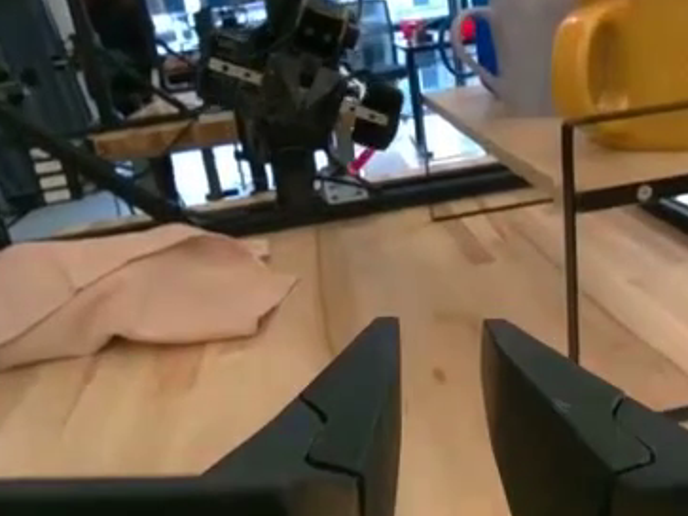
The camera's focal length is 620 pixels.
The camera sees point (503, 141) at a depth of 40.3 centimeters.
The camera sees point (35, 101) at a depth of 187.7 centimeters.
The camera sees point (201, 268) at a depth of 58.4 centimeters.
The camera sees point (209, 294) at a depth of 57.0 centimeters.
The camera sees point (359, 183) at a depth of 80.3 centimeters.
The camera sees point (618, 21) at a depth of 31.0 centimeters.
